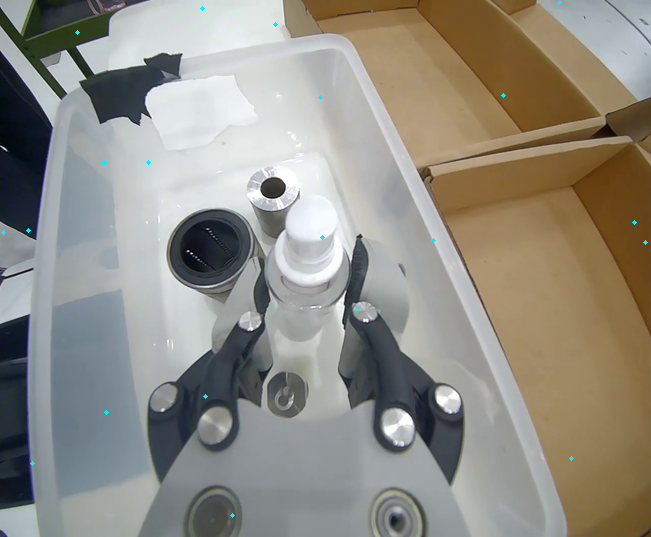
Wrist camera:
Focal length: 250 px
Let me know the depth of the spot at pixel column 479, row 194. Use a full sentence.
Along the camera's viewing axis, the spot at pixel column 479, row 194 is 200 millimetres out.
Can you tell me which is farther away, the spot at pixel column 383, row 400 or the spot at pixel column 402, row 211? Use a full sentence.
Of the spot at pixel column 383, row 400 and the spot at pixel column 402, row 211, the one sitting further away is the spot at pixel column 402, row 211.
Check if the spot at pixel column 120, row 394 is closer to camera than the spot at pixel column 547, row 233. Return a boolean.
true
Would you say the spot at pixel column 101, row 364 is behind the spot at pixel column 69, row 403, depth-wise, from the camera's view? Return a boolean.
true
